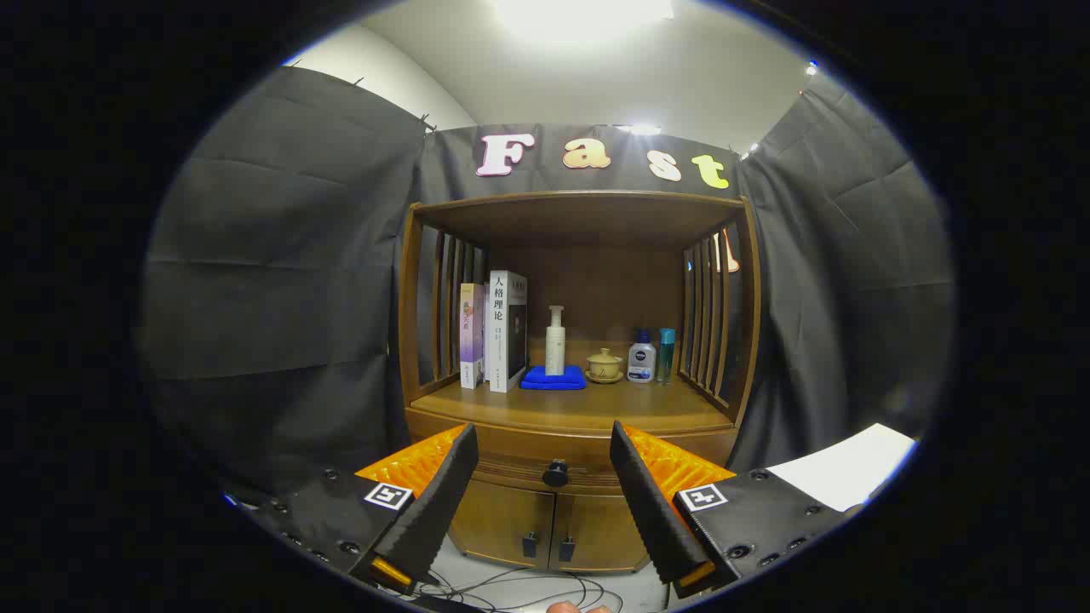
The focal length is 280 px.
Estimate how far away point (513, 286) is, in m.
0.471
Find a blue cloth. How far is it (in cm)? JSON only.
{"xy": [535, 381], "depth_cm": 44.7}
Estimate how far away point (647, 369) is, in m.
0.479
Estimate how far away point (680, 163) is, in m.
0.884
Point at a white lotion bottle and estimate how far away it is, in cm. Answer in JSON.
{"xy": [554, 333], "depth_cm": 50.2}
